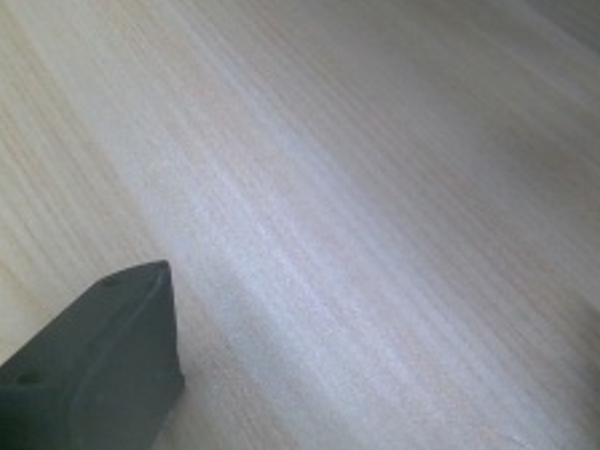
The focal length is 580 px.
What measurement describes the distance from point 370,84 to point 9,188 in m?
0.08

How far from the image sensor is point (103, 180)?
0.13 meters

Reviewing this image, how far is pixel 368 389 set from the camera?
0.10 meters

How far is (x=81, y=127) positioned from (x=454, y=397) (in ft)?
0.33

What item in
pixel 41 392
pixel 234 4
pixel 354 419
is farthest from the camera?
pixel 234 4

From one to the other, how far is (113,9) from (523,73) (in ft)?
0.35

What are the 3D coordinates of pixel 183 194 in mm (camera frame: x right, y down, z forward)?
(-24, -6, 126)

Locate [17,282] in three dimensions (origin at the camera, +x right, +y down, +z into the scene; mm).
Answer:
(-55, 11, 118)

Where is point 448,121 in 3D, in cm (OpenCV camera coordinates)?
(3.4, -2.3, 13.0)

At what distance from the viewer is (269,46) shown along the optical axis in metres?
0.15

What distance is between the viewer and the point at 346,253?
4.51 inches

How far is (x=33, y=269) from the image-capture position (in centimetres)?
11.9

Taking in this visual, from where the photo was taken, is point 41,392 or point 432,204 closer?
point 41,392

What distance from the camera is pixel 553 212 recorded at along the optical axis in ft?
0.38

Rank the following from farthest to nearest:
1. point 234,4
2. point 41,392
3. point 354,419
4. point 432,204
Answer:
point 234,4
point 432,204
point 354,419
point 41,392

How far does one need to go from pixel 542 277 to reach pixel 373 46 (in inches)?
2.79

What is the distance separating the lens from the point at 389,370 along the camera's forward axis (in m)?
0.10

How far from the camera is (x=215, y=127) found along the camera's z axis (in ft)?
0.44

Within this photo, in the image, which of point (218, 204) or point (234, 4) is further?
point (234, 4)

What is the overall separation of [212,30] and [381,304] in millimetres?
86

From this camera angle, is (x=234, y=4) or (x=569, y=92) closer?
(x=569, y=92)

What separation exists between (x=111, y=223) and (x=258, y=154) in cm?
3.4

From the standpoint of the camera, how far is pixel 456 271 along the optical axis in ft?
0.36
